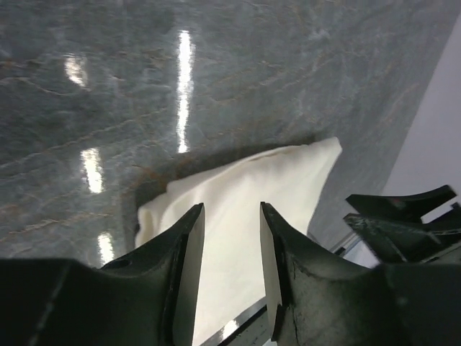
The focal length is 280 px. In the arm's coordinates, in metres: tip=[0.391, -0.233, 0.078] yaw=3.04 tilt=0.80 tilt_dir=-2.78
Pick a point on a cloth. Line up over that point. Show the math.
Cloth: pixel (285, 176)
Going straight down, the gripper lands at: (162, 162)
Error right in the image ≈ 0.110 m
Error up in the image ≈ -0.048 m
Image right, in the arm's axes = (cos(yaw), sin(yaw)) = (cos(3.04), sin(3.04)) = (-0.995, 0.101)
Image up, in the arm's axes = (-sin(yaw), cos(yaw)) = (-0.101, -0.995)
Move = error right · image right + error up · image up = 0.110 · (-0.995, 0.101) + (-0.048) · (-0.101, -0.995) = (-0.105, 0.059) m
Target = tip + move = (0.391, -0.233) + (-0.105, 0.059) = (0.286, -0.174) m
Distance to move = √((-0.105)² + 0.059²) = 0.120 m
Lined up before the move (within 0.02 m)? 0.120 ≥ 0.02, so no
